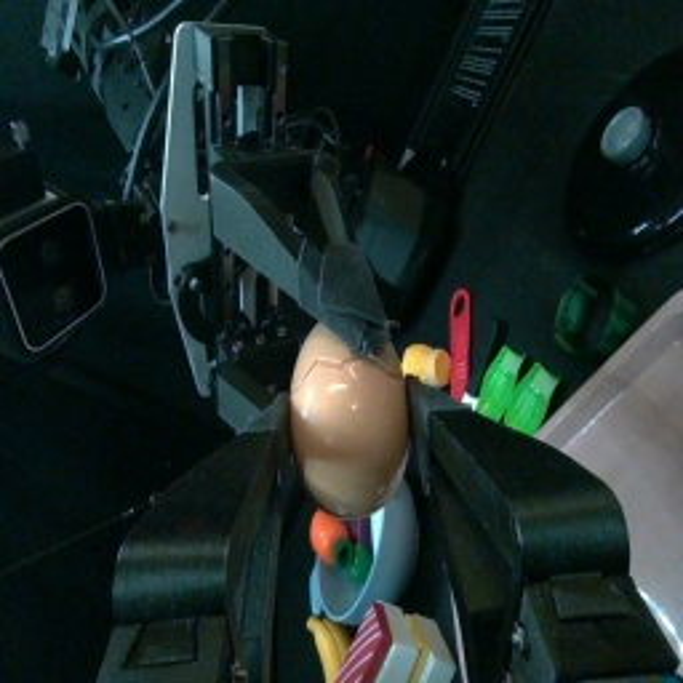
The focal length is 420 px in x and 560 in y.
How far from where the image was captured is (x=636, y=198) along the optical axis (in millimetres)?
264

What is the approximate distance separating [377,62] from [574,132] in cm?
34.9

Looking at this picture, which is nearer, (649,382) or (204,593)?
(204,593)

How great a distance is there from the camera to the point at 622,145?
0.861 feet

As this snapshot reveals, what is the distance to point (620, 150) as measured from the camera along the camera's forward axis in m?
0.264

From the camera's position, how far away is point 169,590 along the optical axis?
0.228 feet

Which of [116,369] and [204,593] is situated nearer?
[204,593]

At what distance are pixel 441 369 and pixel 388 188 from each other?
178mm

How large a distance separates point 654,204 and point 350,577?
332mm

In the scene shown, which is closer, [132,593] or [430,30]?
[132,593]

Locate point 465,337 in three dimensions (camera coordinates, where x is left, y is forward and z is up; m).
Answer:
(-0.114, 0.386, 0.005)

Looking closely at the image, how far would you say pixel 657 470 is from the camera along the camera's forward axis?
22.3 cm

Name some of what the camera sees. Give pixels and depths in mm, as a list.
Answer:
- egg (348,417): 122 mm

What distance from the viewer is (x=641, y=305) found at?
256 mm

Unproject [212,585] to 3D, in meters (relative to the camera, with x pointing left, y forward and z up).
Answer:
(0.022, 0.069, -0.030)

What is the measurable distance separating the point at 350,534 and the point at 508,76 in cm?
40.9

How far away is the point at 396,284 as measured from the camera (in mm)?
498

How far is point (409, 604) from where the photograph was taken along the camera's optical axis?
1.194 feet
